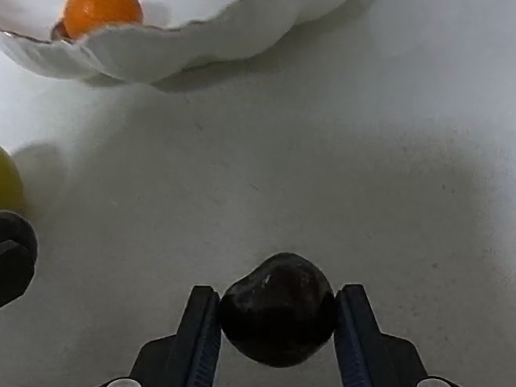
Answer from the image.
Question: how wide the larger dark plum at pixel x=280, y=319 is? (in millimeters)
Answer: Best guess: 29 millimeters.

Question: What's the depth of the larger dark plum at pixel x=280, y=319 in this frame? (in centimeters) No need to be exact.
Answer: 11 centimeters from the camera.

